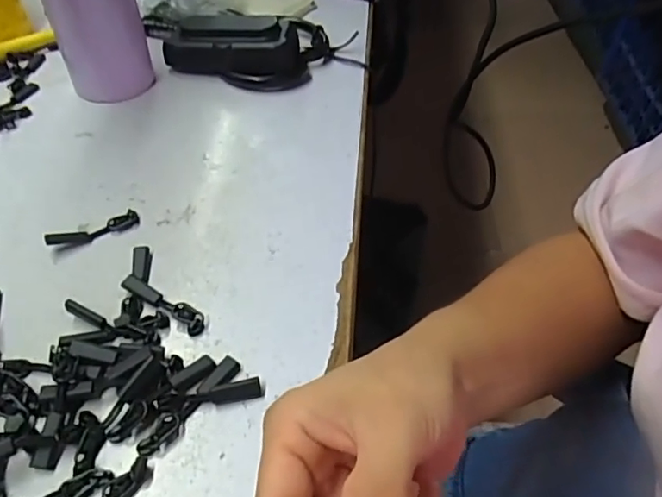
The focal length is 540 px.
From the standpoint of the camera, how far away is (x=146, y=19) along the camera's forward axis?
19.65 inches

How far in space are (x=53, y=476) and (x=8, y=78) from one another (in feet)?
1.112

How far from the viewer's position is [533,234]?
2.423m

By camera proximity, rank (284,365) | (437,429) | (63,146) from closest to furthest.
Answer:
(437,429) < (284,365) < (63,146)

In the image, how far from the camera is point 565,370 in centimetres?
30.4

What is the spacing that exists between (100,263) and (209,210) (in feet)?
0.238

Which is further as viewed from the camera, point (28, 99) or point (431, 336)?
point (28, 99)

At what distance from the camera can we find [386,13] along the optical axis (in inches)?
23.60

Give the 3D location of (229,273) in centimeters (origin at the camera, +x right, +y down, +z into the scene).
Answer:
(-5.9, 1.4, 31.5)

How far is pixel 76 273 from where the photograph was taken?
1.025 feet

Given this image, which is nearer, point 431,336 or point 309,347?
point 431,336

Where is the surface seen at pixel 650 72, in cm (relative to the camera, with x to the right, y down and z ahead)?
(84.1, -46.5, 145.0)

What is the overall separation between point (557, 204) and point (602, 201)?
223.8 cm

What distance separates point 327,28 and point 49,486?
1.542 ft

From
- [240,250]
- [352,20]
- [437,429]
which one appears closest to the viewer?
[437,429]

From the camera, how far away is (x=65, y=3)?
38.1 centimetres

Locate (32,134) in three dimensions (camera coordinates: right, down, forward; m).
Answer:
(-0.220, -0.084, 0.394)

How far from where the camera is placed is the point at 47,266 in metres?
0.317

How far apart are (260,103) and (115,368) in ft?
0.793

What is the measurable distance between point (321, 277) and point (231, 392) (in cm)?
8.6

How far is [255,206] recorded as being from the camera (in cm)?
35.3

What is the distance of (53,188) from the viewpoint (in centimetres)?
35.4

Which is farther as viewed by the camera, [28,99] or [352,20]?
[352,20]
